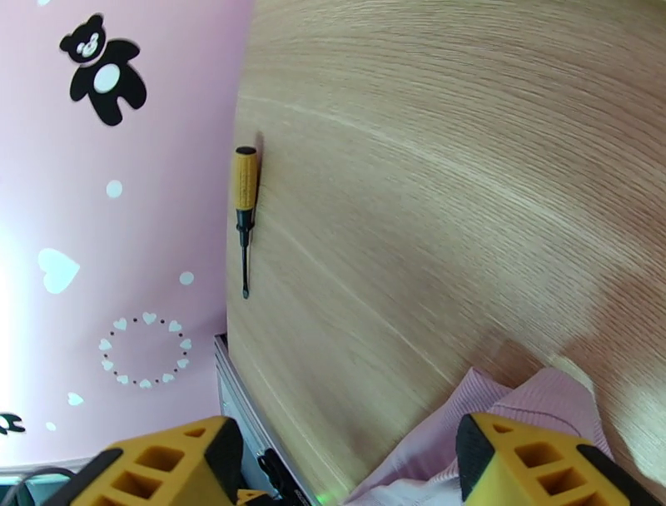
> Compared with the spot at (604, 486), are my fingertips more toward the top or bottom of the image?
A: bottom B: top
B
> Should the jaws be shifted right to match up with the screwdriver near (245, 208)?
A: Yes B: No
B
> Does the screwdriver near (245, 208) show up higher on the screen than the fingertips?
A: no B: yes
B
